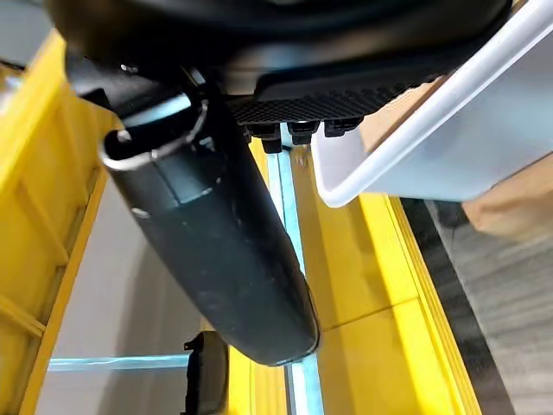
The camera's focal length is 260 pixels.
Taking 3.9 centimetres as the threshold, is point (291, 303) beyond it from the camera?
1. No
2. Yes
2. Yes
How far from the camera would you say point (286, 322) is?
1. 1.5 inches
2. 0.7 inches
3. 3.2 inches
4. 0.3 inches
3. 3.2 inches
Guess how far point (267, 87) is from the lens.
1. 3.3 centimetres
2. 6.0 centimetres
2. 6.0 centimetres
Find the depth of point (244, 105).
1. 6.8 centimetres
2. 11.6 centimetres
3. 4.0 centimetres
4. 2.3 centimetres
1. 6.8 centimetres
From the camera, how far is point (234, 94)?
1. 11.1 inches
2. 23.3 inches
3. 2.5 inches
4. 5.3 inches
3. 2.5 inches
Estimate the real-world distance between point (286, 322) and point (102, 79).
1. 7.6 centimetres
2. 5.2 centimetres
1. 7.6 centimetres
